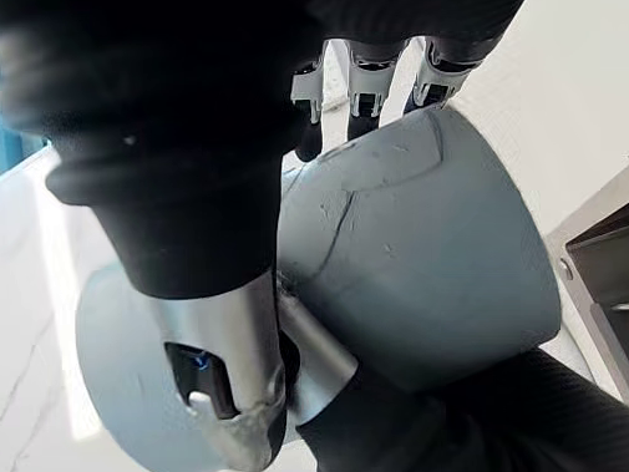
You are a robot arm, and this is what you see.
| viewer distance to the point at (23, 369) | 0.717 m. |
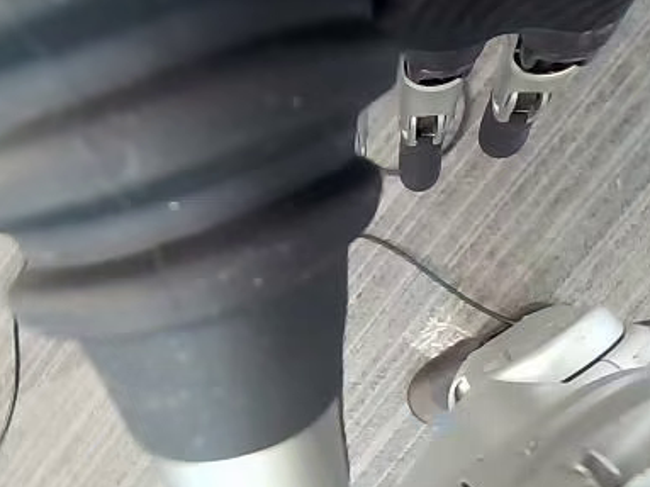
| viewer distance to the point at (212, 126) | 0.050 m. |
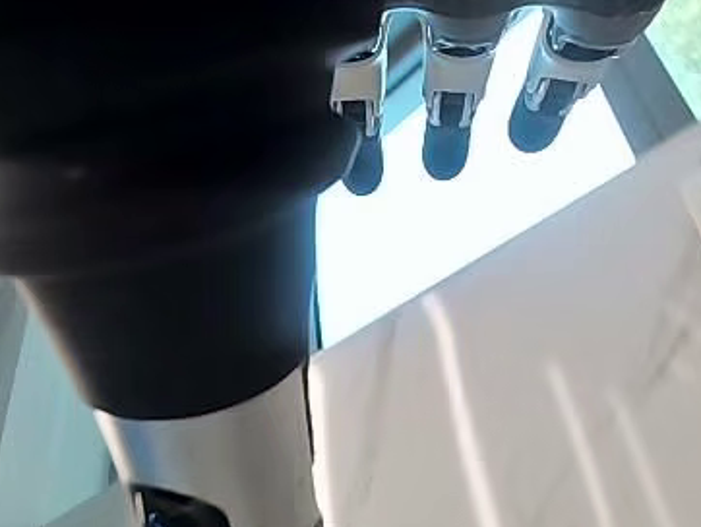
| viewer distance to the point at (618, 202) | 0.916 m. |
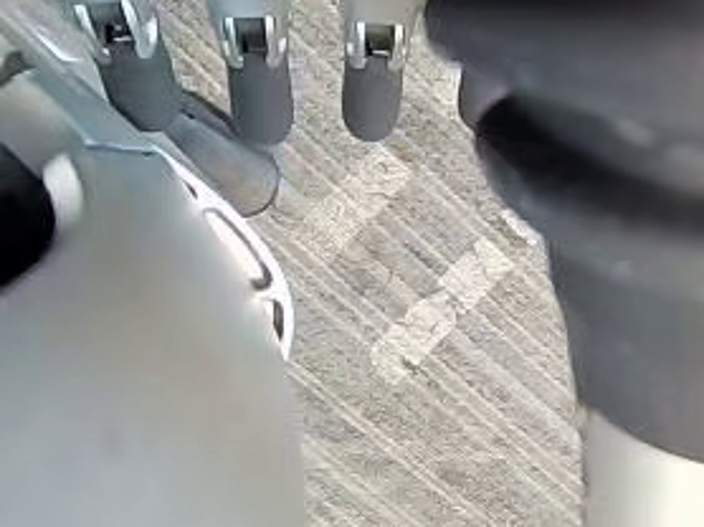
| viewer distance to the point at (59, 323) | 0.081 m. |
